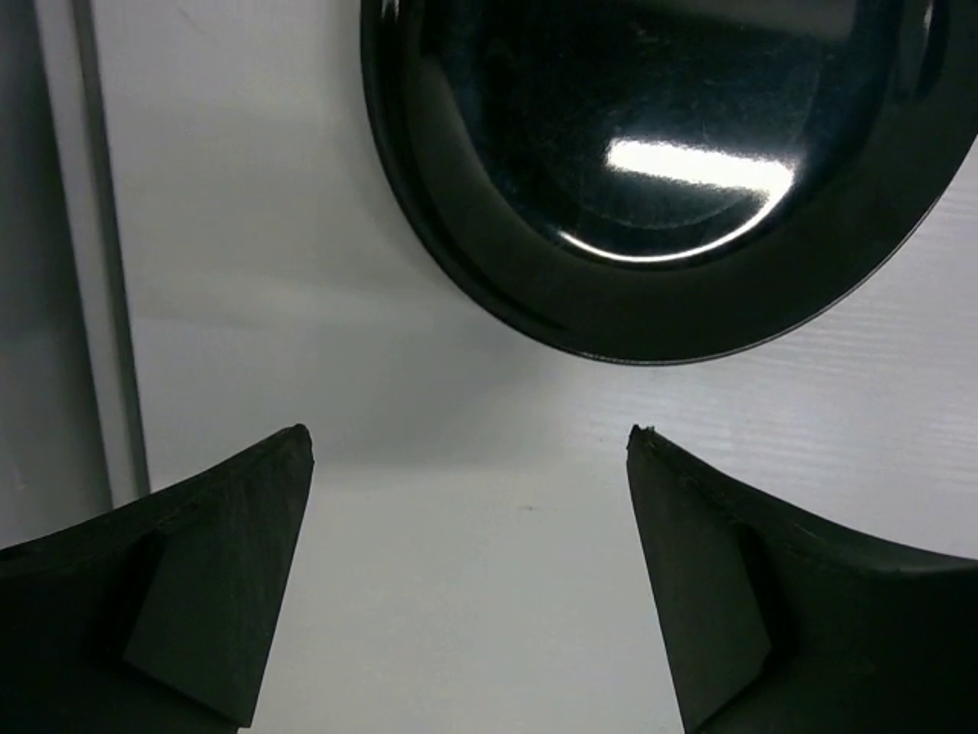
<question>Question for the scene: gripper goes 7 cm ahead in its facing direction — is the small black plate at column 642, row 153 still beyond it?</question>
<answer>Nope</answer>
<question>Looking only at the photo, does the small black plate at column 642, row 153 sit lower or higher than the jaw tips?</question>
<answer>Higher</answer>
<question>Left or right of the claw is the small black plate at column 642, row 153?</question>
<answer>Right</answer>
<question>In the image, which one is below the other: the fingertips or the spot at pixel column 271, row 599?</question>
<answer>The spot at pixel column 271, row 599</answer>
